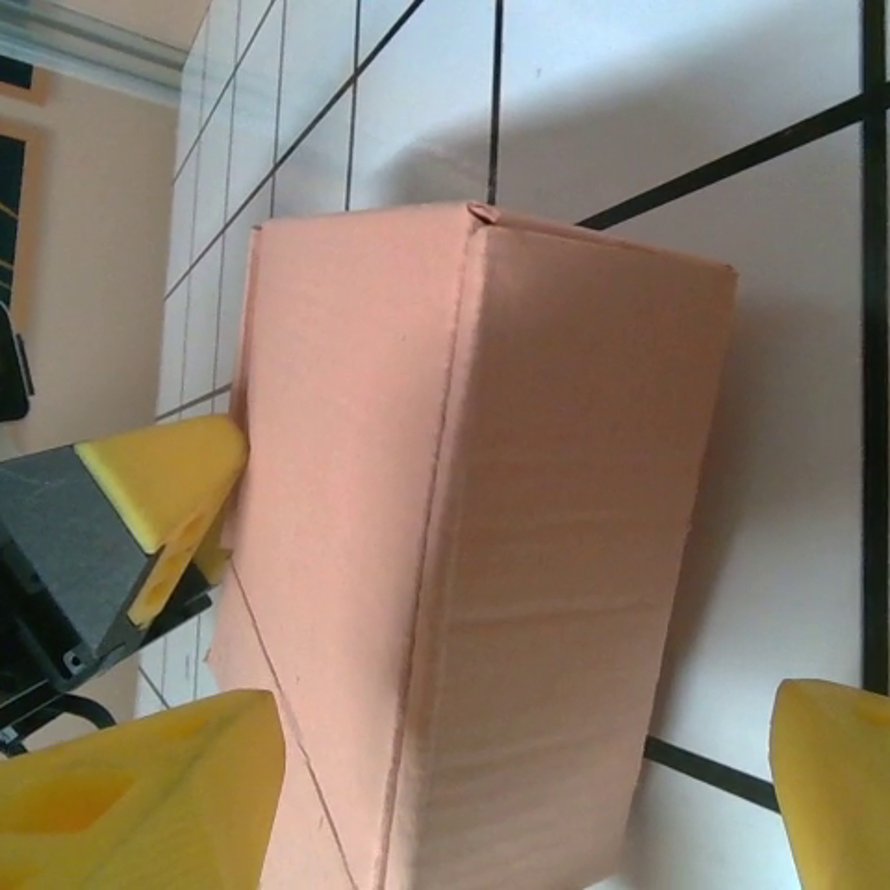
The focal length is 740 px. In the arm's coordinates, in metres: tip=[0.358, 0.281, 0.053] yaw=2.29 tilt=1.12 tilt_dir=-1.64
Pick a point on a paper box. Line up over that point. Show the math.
Paper box: pixel (473, 399)
Where the gripper would land: (733, 700)
Error right in the image ~ 0.010 m (measured in the arm's xy plane; from this camera angle, the point appears left of the landing spot)
Error up in the image ~ 0.038 m
Image right, in the arm's axes = (cos(yaw), sin(yaw)) = (cos(2.29), sin(2.29)) = (-0.659, 0.752)
Image up, in the arm's axes = (-sin(yaw), cos(yaw)) = (-0.752, -0.659)
Move = error right * image right + error up * image up = 0.010 * (-0.659, 0.752) + 0.038 * (-0.752, -0.659) = (-0.035, -0.018) m
Target = tip + move = (0.358, 0.281) + (-0.035, -0.018) = (0.323, 0.263) m
Distance to move = sqrt((-0.035)**2 + (-0.018)**2) = 0.039 m
Lined up already (within 0.02 m)? 0.039 >= 0.02, so no
